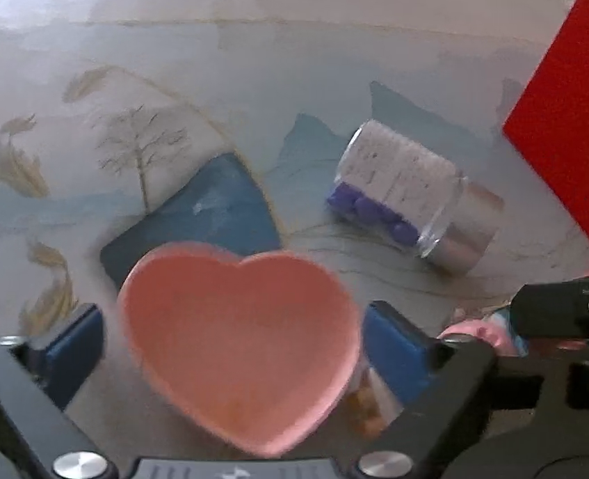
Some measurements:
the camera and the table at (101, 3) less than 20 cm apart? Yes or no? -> No
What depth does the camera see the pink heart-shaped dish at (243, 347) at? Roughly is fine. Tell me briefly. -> Depth: 14 cm.
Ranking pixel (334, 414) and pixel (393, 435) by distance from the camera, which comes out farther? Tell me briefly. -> Pixel (334, 414) is more distant.
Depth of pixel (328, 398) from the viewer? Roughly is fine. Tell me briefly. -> The camera is 14 cm from pixel (328, 398).
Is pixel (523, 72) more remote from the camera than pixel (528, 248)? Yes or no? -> Yes
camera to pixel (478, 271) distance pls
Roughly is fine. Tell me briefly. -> I'd say 23 cm.
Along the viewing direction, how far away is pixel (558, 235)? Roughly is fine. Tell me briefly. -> 26 cm or so.
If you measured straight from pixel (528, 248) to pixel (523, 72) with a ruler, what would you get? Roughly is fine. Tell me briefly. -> Somewhere around 21 cm.
